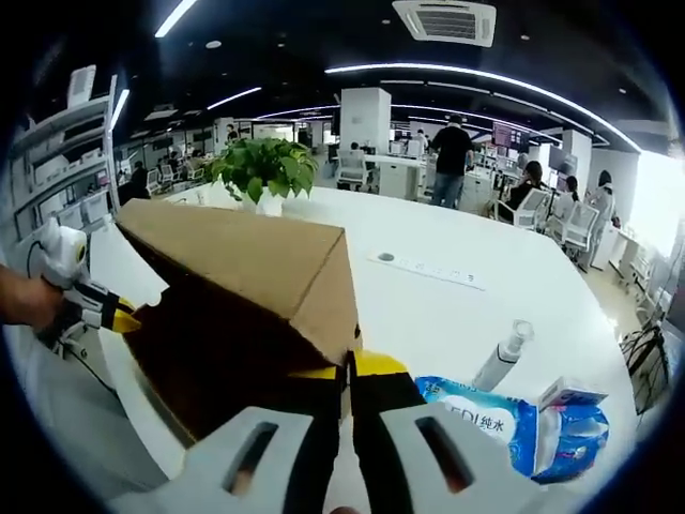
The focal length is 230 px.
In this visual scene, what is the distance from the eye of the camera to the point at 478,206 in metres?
2.584

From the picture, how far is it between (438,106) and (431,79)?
1.338 meters

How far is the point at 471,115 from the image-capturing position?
14.773ft

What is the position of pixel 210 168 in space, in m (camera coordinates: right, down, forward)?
(-0.433, -0.275, 0.605)

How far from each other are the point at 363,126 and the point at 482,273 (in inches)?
211.56

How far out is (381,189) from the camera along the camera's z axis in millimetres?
3204

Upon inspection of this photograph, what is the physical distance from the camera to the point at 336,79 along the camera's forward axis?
417.6 cm

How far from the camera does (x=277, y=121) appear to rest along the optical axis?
5357 millimetres

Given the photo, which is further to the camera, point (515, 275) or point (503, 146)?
point (503, 146)

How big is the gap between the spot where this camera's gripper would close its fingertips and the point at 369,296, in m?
0.291

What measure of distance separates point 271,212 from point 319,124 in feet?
18.741

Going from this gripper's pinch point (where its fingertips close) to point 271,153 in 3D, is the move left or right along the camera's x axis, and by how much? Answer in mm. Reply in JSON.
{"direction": "left", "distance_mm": 232}

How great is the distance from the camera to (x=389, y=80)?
160.00 inches

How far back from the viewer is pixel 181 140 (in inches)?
176.40

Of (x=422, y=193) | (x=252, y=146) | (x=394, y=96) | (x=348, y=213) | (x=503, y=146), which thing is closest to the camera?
(x=252, y=146)

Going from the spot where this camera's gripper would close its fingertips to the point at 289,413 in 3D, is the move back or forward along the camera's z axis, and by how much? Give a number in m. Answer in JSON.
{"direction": "back", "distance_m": 0.073}

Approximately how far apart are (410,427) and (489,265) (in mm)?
602

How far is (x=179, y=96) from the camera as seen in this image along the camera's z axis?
3.281 meters

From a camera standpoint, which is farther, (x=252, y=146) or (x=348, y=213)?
(x=348, y=213)

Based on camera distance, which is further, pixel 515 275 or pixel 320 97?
pixel 320 97

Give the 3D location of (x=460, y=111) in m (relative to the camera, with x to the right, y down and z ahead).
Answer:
(3.165, -3.814, 4.604)

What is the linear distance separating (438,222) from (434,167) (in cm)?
232.4

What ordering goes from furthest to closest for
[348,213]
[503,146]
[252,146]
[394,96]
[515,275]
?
[394,96] > [503,146] > [348,213] > [252,146] > [515,275]

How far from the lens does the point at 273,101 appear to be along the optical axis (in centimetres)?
502.0

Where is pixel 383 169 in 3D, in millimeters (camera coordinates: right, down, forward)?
(579, -1202, 3061)

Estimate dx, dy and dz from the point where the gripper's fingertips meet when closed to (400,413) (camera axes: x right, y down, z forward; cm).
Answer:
(0.6, -0.7, -7.4)

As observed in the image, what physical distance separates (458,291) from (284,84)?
5.578 m
